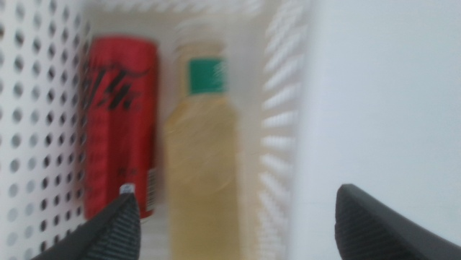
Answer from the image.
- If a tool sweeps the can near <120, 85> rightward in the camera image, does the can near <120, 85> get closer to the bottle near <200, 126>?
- yes
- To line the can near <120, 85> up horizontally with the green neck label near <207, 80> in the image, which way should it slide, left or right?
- right
